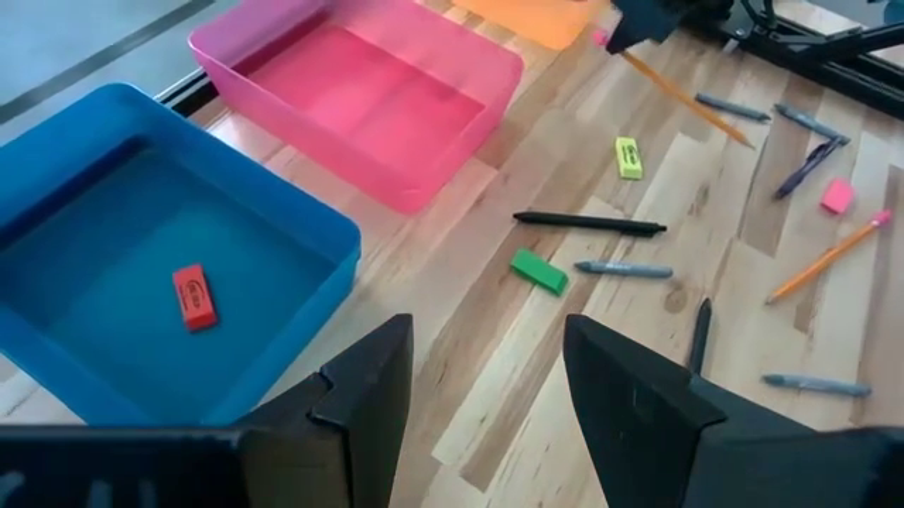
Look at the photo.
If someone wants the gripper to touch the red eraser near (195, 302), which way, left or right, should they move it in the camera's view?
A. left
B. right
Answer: A. left
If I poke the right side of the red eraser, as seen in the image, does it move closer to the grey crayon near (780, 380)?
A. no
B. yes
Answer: A. no
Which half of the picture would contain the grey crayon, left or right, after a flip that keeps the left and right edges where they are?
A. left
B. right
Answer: B. right
